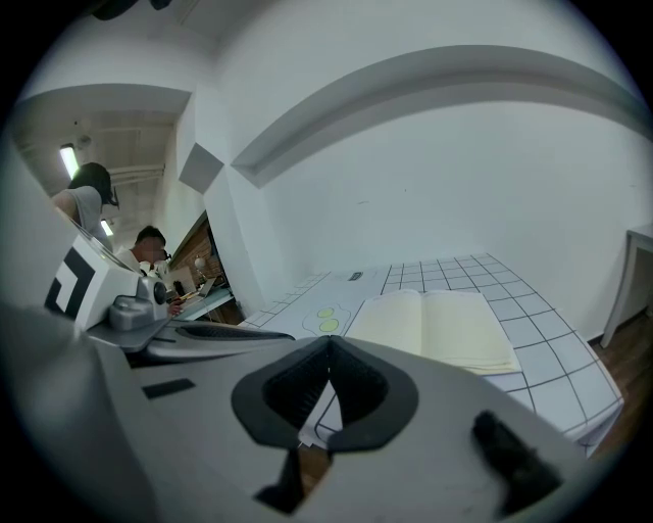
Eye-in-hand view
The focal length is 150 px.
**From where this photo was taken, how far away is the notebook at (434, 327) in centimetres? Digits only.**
22

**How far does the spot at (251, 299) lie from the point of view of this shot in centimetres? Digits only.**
88

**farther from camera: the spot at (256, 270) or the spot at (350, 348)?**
spot at (256, 270)

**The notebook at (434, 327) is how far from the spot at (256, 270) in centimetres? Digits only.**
81

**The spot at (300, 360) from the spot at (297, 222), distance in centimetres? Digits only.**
78

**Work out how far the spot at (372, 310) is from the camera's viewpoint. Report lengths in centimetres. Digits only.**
36

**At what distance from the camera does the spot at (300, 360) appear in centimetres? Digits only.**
7

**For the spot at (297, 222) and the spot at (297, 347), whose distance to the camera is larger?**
spot at (297, 222)

